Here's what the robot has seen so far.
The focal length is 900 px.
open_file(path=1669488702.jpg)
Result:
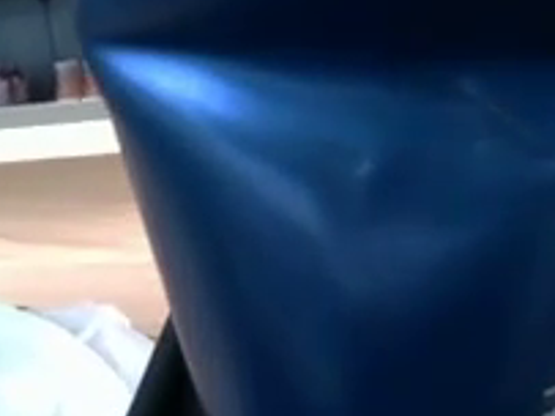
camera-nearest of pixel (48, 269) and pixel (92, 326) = pixel (92, 326)
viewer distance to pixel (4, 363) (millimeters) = 458
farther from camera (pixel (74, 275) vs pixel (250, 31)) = pixel (74, 275)
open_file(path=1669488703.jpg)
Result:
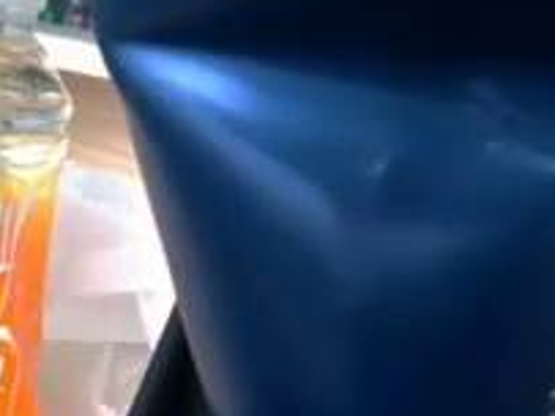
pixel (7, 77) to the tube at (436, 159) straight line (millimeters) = 318
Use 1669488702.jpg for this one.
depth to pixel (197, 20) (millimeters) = 52
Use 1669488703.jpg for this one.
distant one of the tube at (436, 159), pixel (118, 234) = pixel (118, 234)
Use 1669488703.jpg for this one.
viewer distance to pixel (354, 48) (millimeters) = 51
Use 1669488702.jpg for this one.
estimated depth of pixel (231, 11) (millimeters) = 51
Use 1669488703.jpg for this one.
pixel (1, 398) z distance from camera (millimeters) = 369
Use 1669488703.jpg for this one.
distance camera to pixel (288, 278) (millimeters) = 55
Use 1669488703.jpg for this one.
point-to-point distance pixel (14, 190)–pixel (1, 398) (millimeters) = 87
